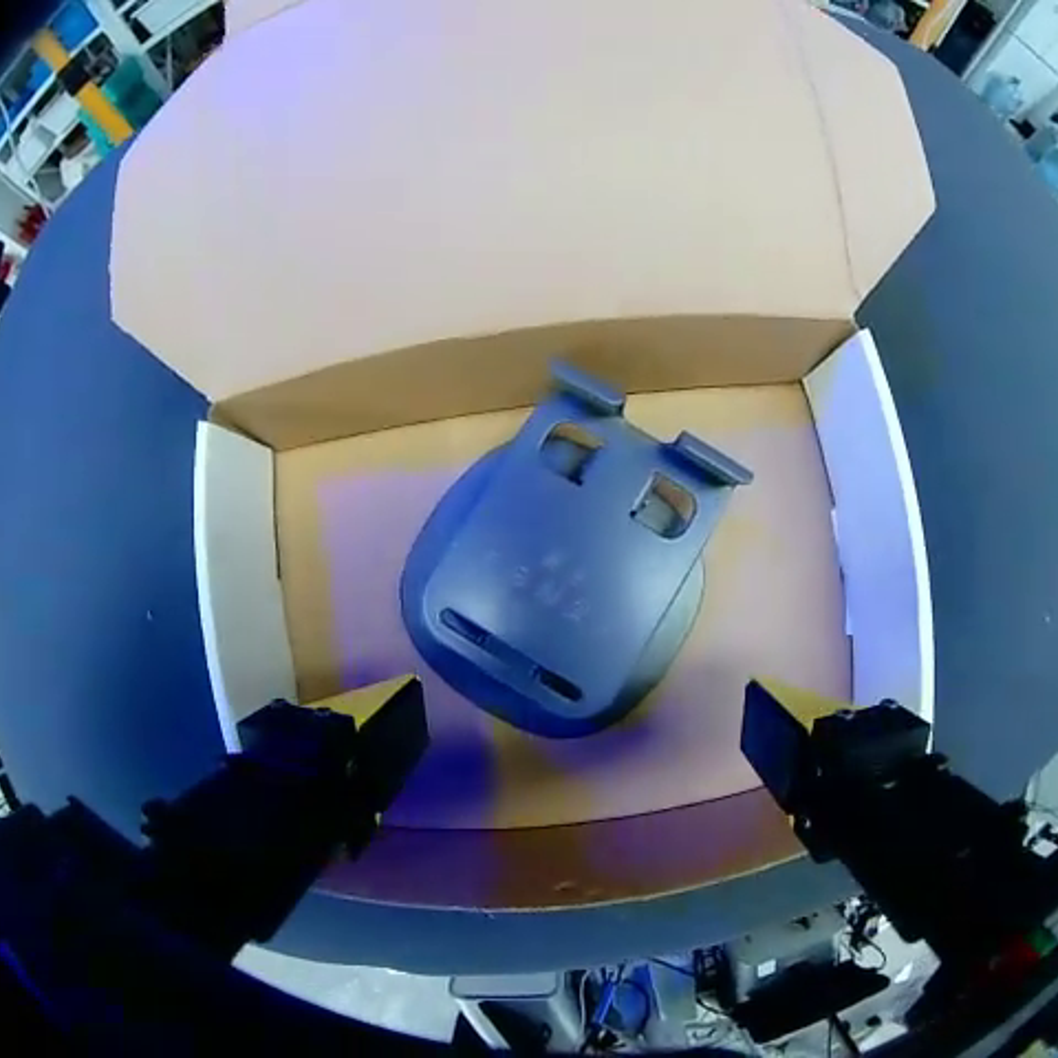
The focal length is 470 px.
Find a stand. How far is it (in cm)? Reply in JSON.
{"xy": [556, 587], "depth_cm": 11.0}
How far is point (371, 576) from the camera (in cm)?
13.2
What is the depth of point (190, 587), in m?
0.130
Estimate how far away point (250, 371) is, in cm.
9.4
